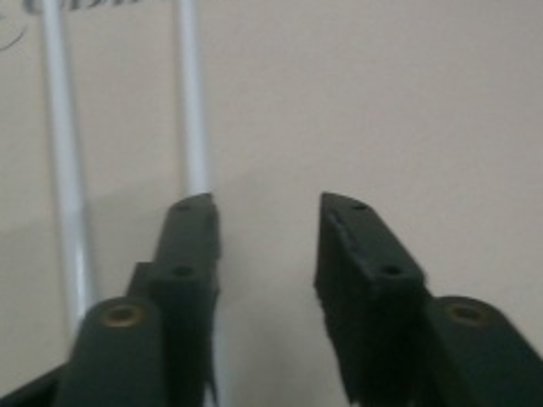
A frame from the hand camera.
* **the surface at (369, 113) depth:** 168 millimeters
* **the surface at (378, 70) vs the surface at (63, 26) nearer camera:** the surface at (63, 26)
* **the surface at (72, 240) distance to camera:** 111 millimeters
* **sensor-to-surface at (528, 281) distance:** 165 millimeters
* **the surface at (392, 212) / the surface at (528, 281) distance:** 50 millimeters
